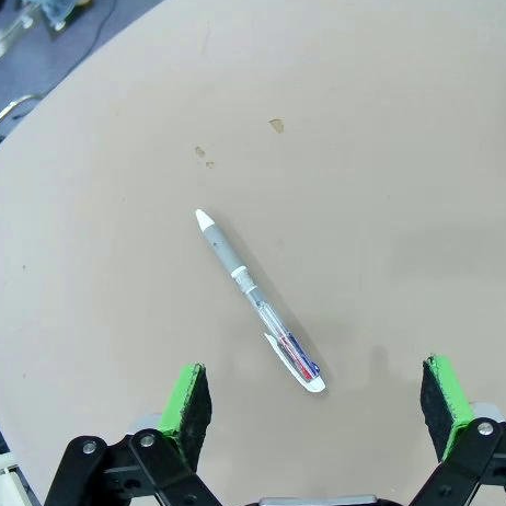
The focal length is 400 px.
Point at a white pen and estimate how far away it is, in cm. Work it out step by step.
Pixel: (260, 306)
Edge pixels: (195, 215), (319, 391)
Apparent size = √((319 - 195)² + (391 - 215)²) = 215 px
Real size ≈ 14.1 cm
Depth = focal length × real size / apparent size = 400 × 14.1 / 215 = 26.2 cm
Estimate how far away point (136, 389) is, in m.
0.257
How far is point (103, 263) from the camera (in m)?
0.270
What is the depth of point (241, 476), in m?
0.240
